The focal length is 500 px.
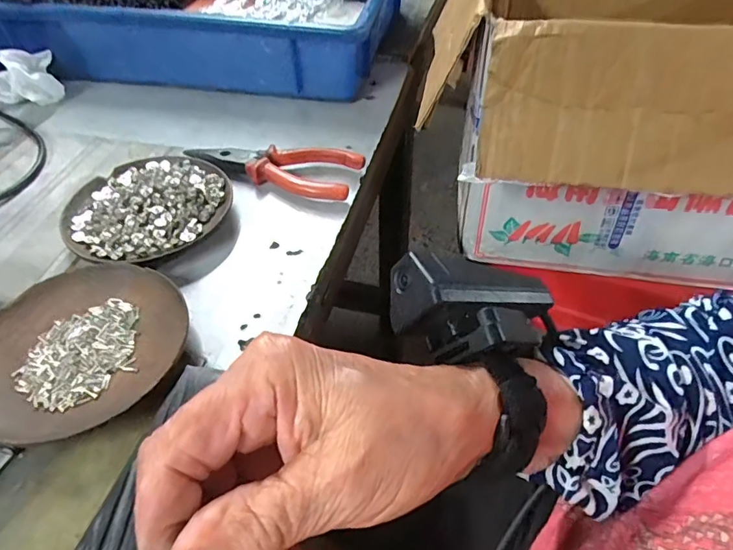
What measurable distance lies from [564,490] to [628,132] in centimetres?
25.8

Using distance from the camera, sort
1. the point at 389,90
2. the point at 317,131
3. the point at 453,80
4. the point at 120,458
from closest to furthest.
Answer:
the point at 120,458 < the point at 317,131 < the point at 389,90 < the point at 453,80

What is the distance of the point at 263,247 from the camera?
34.9 centimetres

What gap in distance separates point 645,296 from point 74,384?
51.1cm

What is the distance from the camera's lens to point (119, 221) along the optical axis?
0.339 m

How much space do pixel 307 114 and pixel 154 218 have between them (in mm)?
195

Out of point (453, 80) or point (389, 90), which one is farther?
point (453, 80)

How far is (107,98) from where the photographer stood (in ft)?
1.648

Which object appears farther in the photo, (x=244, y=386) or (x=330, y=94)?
(x=330, y=94)

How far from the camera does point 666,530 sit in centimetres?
20.3

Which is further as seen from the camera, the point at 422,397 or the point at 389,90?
the point at 389,90

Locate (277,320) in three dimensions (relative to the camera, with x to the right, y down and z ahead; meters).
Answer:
(-0.054, 0.027, 0.303)

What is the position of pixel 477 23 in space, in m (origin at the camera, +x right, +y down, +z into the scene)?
(0.080, -0.181, 0.363)

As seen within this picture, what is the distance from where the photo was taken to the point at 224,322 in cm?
30.3

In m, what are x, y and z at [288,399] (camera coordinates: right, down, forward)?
(-0.024, 0.038, 0.154)

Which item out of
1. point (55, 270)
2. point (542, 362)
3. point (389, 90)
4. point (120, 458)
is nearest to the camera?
point (542, 362)

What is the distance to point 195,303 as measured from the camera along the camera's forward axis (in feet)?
1.030

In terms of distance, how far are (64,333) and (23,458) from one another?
2.66 inches

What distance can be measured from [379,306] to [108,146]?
0.510 metres

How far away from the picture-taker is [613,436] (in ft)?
0.712

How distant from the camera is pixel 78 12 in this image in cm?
46.6

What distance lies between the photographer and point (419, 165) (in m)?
1.506

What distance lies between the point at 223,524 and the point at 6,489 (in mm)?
164
